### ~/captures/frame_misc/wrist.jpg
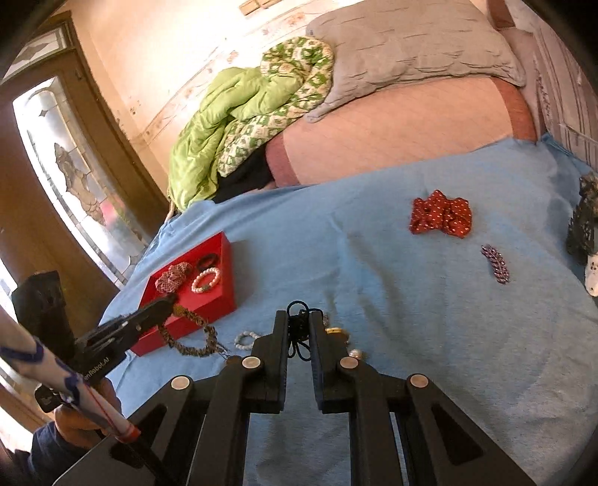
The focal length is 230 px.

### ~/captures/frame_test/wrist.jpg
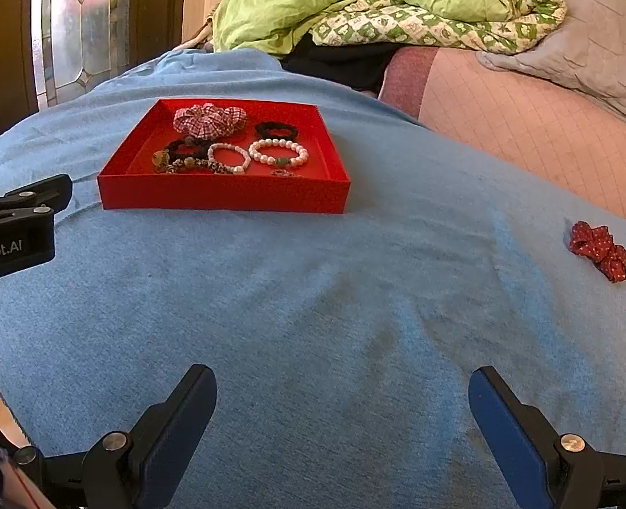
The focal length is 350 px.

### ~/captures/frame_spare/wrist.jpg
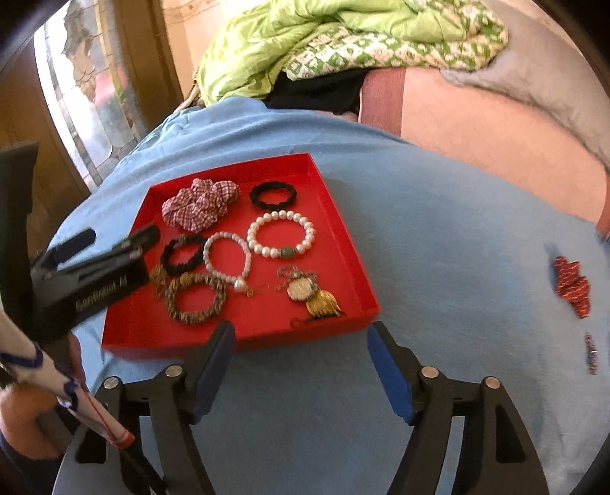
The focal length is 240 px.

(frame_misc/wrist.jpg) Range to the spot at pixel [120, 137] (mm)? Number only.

915

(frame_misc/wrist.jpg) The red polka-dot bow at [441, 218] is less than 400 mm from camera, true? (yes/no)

Yes.

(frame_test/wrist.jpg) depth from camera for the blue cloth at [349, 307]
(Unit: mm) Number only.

239

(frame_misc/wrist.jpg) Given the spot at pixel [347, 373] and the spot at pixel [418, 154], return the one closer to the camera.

spot at pixel [347, 373]

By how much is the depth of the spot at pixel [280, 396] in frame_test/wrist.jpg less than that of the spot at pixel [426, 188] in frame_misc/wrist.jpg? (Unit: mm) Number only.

169

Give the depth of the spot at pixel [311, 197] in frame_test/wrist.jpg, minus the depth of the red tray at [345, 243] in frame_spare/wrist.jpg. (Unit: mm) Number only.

108

